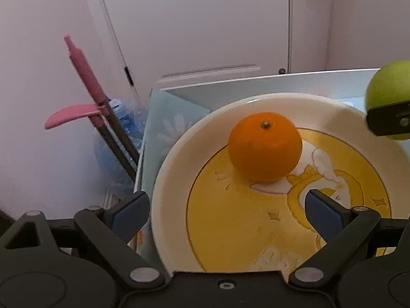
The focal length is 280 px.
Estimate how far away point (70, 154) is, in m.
0.805
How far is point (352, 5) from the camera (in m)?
0.868
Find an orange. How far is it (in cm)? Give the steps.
Location: (265, 147)
Edges: (227, 147), (302, 147)
Apparent span = 302 − 227 = 75 px
Physical span ≈ 5.6 cm
Depth = focal length × physical span / apparent span = 280 × 5.6 / 75 = 20.9 cm
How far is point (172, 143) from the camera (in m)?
0.231
